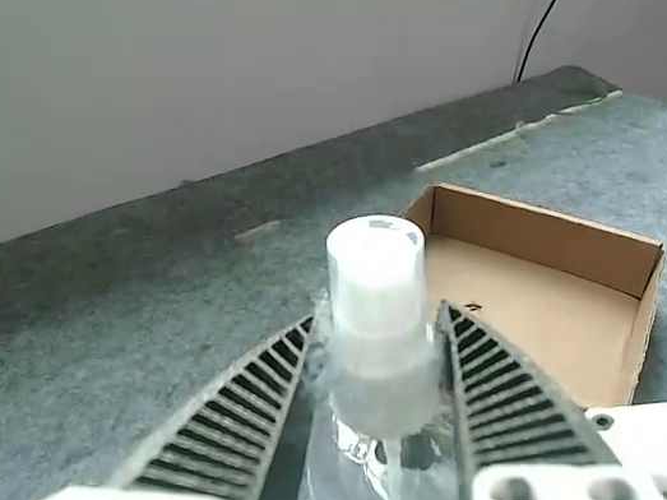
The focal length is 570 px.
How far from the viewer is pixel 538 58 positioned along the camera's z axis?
0.827 m

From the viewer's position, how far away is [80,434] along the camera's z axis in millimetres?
398

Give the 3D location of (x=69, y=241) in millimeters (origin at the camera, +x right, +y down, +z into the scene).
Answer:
(-255, -8, 570)

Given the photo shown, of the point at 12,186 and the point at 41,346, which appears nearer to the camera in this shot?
the point at 41,346

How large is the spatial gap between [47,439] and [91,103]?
30.8cm

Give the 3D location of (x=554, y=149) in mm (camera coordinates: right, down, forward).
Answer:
(260, -118, 667)

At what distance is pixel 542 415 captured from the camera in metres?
0.092

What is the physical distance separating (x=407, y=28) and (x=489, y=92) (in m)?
0.181

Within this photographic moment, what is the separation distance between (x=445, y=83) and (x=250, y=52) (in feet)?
0.959

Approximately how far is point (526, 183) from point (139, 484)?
0.590 metres

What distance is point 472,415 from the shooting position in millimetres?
95

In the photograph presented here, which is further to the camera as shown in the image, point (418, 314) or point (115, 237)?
point (115, 237)

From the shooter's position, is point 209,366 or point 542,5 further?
point 542,5

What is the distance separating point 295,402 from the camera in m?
0.107

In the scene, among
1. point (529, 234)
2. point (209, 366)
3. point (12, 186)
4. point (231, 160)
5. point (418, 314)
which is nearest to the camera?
point (418, 314)

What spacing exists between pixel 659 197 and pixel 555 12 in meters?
0.349

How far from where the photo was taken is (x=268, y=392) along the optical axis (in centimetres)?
10.6

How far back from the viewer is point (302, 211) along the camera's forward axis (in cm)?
59.6

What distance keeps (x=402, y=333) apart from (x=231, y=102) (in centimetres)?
55.0

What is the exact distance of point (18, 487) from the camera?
0.369 metres

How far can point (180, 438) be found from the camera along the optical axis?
9.5 cm

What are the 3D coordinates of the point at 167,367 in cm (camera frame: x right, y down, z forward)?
(-12.4, 8.8, 44.0)

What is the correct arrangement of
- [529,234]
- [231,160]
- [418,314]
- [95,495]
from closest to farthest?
[95,495] < [418,314] < [529,234] < [231,160]
